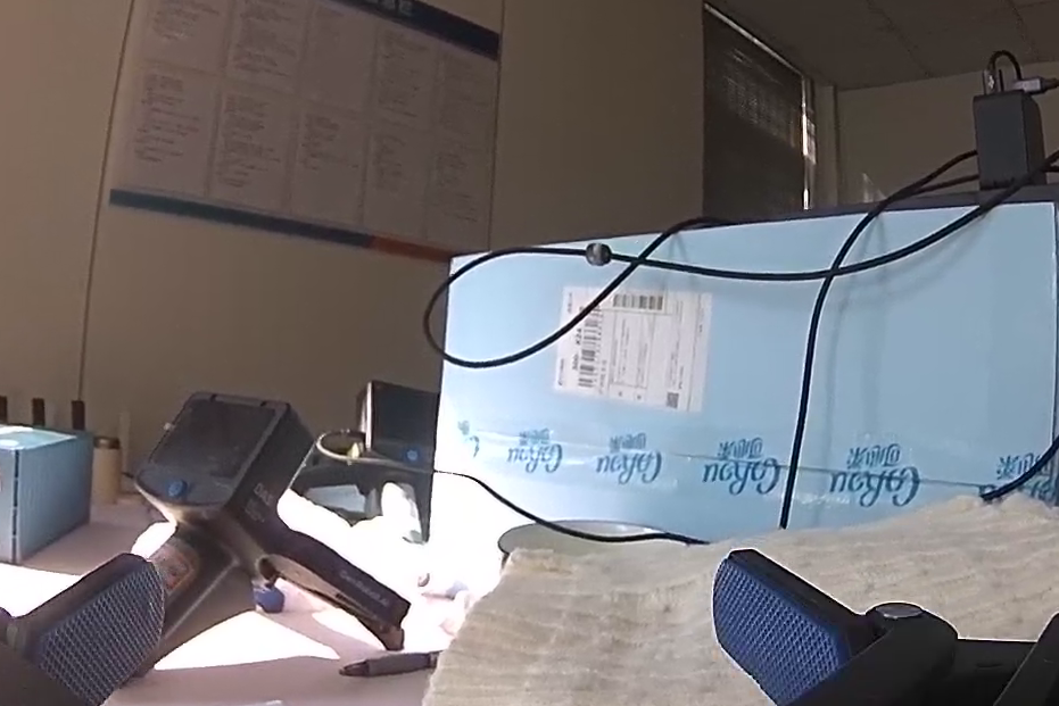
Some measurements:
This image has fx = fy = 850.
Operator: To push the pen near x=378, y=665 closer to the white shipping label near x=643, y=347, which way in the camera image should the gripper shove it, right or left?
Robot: Right.
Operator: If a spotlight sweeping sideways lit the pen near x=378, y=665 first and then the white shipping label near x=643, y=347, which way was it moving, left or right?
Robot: Right.
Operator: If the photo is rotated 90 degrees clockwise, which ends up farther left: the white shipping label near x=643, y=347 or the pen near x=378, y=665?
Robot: The pen.
